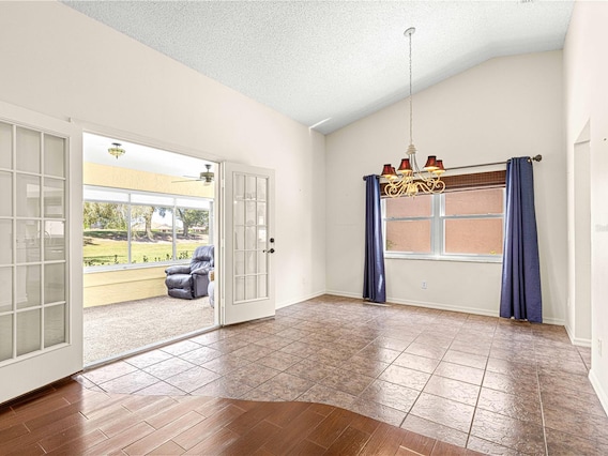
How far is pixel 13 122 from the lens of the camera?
2317 millimetres

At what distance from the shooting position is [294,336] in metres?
3.87

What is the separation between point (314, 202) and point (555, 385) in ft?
14.1

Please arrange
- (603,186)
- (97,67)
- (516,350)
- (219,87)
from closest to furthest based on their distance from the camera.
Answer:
1. (603,186)
2. (97,67)
3. (516,350)
4. (219,87)

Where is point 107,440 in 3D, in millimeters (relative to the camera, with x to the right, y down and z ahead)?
(-1198, 1294, 1897)

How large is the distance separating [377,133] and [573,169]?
114 inches

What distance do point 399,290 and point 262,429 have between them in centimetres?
410

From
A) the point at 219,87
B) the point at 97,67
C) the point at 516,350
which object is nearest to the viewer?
the point at 97,67

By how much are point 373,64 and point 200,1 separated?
94.0 inches

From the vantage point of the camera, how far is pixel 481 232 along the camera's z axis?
512 cm

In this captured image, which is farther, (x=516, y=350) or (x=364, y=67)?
(x=364, y=67)

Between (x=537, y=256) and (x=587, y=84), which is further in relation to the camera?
(x=537, y=256)

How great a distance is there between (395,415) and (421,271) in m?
3.56

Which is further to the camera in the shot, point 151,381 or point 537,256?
point 537,256

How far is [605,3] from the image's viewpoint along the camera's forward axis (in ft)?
7.91

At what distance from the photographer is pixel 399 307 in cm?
535

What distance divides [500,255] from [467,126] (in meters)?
2.03

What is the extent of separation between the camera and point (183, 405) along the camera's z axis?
2305 mm

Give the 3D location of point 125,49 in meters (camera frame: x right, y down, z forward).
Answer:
(-1.80, -1.79, 3.14)

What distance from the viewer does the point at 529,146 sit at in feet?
15.2

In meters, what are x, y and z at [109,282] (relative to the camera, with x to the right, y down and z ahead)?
(-3.60, 1.00, 5.76)

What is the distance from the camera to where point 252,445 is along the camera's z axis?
1888 mm

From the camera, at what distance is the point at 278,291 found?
5253 millimetres
